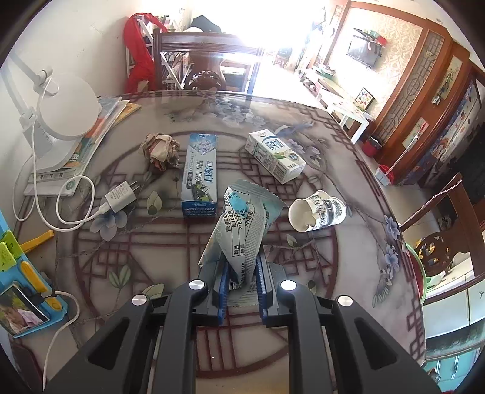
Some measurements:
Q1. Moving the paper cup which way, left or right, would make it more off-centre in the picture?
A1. right

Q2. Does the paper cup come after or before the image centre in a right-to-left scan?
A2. before

